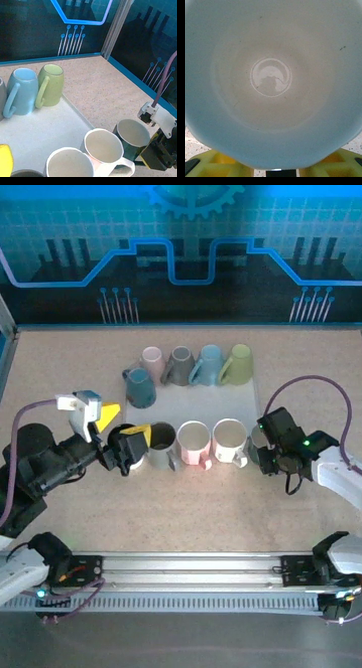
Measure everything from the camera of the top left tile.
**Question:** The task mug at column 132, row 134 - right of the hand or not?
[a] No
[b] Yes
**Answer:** [b] Yes

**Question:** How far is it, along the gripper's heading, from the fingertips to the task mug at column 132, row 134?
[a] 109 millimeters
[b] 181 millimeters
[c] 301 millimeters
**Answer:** [c] 301 millimeters

